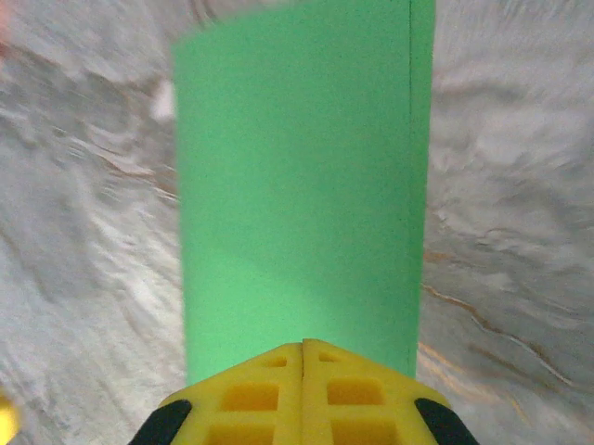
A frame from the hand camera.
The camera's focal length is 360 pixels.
[INFO] larger camera distance point <151, 242> or point <375, 59>: Point <151, 242>
[INFO] point <345, 312> camera distance: 12.1 cm
[INFO] camera-to-point <454, 294> distance: 10.2 cm
[INFO] nearer of point <364, 129> and point <276, 231>: Point <364, 129>
[INFO] depth reading for point <355, 350>: 12.1 cm
[INFO] point <345, 312> to point <375, 59> straight line: 8.0 cm
